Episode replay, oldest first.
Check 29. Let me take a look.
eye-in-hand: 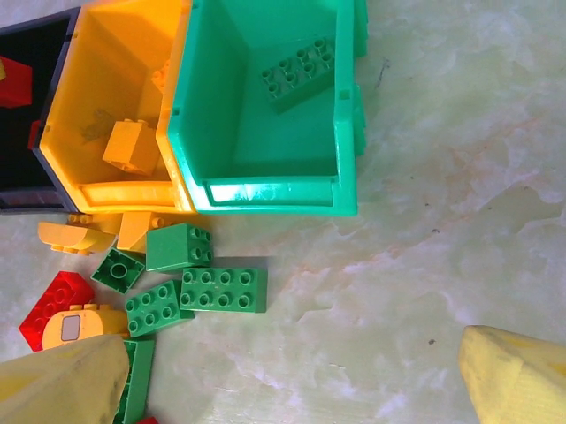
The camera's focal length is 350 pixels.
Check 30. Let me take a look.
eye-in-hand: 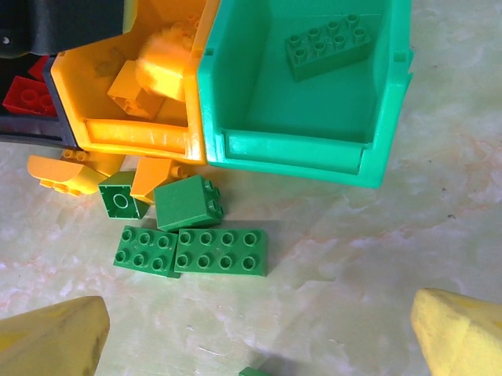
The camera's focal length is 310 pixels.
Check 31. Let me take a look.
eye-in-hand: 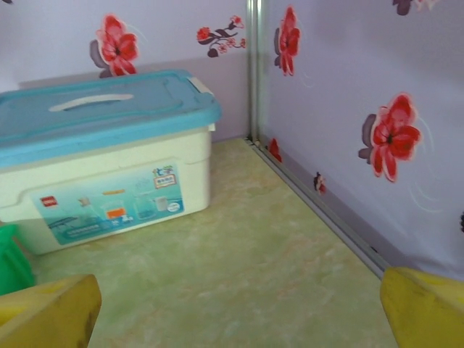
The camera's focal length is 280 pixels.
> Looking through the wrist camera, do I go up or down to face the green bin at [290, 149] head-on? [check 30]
Up.
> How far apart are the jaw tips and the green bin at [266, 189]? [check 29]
Distance is 15.3 centimetres.
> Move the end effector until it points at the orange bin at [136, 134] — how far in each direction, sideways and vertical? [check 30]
I'd say 9.2 centimetres to the left and 1.1 centimetres up.
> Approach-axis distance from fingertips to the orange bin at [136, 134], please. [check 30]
About 16.3 centimetres.
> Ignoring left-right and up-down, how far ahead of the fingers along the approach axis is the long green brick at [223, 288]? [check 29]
13.7 centimetres forward.
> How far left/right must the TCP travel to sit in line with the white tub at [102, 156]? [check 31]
Just about 16.1 centimetres to the left.
